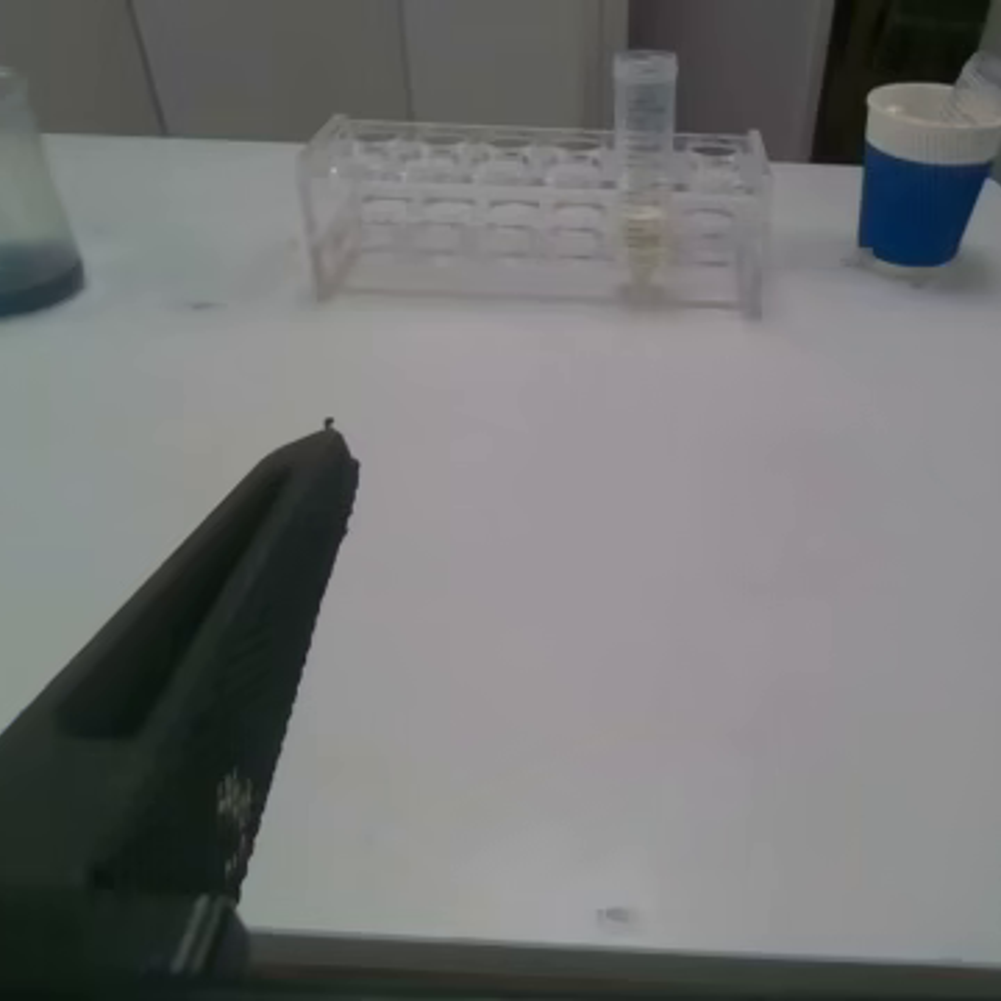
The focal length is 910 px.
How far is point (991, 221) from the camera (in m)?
0.594
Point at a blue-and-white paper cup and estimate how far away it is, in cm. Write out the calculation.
Pixel: (927, 148)
Opposite edges: (928, 265), (941, 85)
Span in pixels = sqrt((941 - 928)^2 + (265 - 85)^2) = 180 px
True span ≈ 9.9 cm
Depth = focal length * true span / span in pixels = 910 * 9.9 / 180 = 50.0 cm
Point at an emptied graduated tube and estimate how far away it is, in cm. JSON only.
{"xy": [643, 68], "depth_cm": 42.7}
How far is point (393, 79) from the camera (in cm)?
131.8
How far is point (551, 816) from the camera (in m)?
0.253
